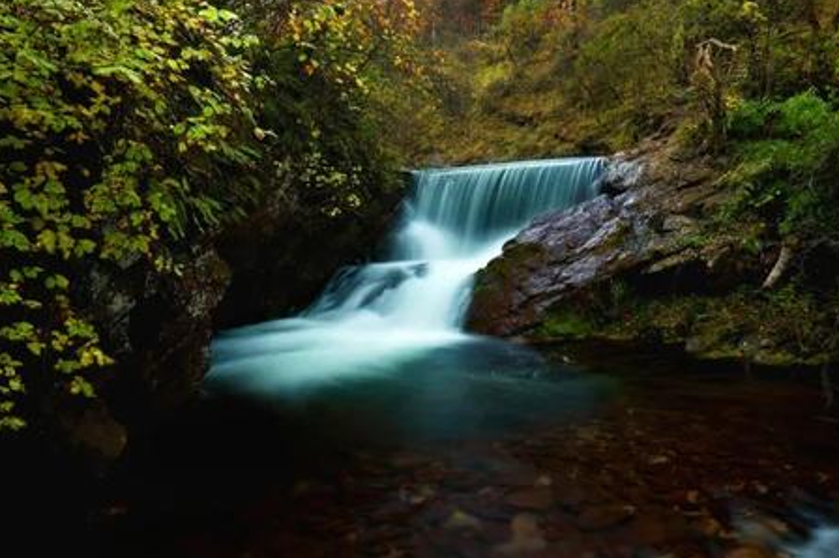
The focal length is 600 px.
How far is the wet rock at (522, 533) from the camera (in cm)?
402.7
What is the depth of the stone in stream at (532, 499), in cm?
452.7
